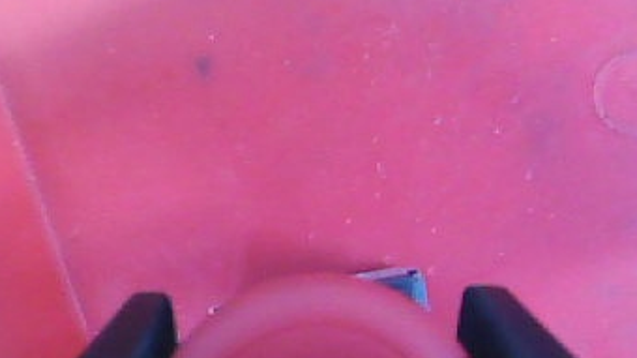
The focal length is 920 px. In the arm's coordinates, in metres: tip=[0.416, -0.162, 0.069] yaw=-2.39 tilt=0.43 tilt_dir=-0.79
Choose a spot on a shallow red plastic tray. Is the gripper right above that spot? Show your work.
Shallow red plastic tray: pixel (197, 4)
Going straight down, the gripper lands at: (326, 354)
Gap right in the image: about -0.027 m
Gap up in the image: about 0.058 m
Image right, in the arm's axes = (cos(yaw), sin(yaw)) = (cos(-2.39), sin(-2.39)) = (-0.731, -0.683)
Image up, in the arm's axes = (-sin(yaw), cos(yaw)) = (0.683, -0.731)
Move = gap right * image right + gap up * image up = -0.027 * (-0.731, -0.683) + 0.058 * (0.683, -0.731) = (0.059, -0.024) m
Target = tip + move = (0.416, -0.162) + (0.059, -0.024) = (0.475, -0.186) m
Length of the move = sqrt(0.059^2 + (-0.024)^2) = 0.064 m
Lined up (within 0.02 m)? 0.064 >= 0.02, so no
